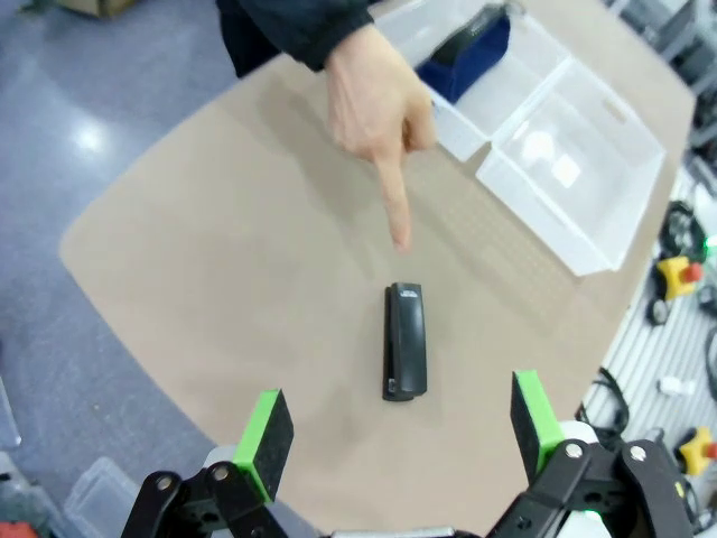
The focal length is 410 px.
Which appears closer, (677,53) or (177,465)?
(177,465)

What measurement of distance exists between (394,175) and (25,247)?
1.536 metres

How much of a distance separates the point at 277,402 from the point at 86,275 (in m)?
0.368

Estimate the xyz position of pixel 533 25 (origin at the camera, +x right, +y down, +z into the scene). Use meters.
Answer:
(0.277, -0.396, 0.518)

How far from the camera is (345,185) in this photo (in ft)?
1.507

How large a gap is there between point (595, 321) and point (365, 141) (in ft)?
1.259

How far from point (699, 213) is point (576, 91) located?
21.03 inches

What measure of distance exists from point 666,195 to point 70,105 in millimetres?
2065

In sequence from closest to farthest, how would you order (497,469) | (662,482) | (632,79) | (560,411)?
(662,482) < (497,469) < (560,411) < (632,79)

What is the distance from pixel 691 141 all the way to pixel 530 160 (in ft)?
7.969

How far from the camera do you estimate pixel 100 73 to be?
1415 millimetres

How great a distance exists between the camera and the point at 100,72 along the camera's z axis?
1.417 meters

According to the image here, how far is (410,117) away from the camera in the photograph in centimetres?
33.3

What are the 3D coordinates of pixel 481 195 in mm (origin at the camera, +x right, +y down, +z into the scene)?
(154, -100, 490)

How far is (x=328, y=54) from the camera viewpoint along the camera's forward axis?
31.2cm

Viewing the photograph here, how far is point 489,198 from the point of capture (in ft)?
1.611

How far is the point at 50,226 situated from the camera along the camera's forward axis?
1206 mm

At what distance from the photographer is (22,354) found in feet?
3.487

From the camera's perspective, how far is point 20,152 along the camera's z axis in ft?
4.122

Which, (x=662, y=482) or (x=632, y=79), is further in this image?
(x=632, y=79)

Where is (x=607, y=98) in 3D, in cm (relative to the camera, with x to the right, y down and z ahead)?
(39.3, -27.9, 51.5)

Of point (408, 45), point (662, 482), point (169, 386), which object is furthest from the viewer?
point (408, 45)

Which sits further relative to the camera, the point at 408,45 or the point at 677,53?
the point at 677,53
